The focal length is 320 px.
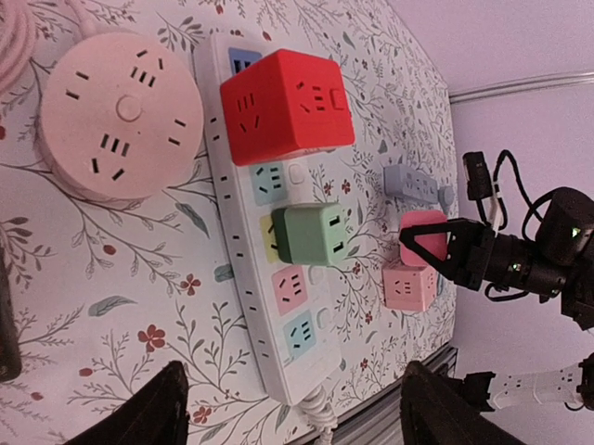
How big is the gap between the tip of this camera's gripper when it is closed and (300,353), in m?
0.159

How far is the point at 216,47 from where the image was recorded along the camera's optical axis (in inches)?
7.72

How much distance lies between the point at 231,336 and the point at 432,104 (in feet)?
2.157

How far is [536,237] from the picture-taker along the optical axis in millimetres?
269

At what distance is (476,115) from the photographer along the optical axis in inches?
31.59

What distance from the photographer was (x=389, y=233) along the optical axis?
0.431m

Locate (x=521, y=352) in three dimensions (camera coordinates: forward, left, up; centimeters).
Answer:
(64.2, -60.4, -35.9)

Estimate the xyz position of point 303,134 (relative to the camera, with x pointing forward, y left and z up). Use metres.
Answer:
(0.167, -0.005, 0.045)

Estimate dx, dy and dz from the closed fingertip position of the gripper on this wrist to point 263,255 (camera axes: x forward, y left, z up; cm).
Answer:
(12.6, 2.2, 2.7)

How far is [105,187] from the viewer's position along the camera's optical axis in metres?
0.142

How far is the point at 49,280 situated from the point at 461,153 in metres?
0.951

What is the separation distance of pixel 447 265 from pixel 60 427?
14.40 inches

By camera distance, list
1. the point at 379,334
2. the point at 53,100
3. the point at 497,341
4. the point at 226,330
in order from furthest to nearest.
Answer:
the point at 497,341 → the point at 379,334 → the point at 226,330 → the point at 53,100

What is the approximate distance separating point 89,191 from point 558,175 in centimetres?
93.3

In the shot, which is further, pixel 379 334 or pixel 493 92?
pixel 493 92

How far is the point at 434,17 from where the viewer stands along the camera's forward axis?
54.7 centimetres

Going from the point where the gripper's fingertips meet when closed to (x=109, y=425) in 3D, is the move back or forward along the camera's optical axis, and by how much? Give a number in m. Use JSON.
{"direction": "back", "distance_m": 0.039}

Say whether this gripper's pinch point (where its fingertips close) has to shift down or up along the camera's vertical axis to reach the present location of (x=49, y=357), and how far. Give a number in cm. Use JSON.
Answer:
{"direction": "down", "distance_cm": 2.7}

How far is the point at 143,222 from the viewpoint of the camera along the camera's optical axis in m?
0.185

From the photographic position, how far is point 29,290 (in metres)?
0.129

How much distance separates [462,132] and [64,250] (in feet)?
3.176

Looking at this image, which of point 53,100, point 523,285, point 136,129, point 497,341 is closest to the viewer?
point 53,100

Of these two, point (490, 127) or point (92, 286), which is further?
point (490, 127)

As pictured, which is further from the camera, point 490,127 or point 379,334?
point 490,127

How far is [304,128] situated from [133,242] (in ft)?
0.408

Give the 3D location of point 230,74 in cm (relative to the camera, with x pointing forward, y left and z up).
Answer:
(20.3, 4.4, 10.0)

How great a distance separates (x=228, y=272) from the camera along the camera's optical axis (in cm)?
23.3
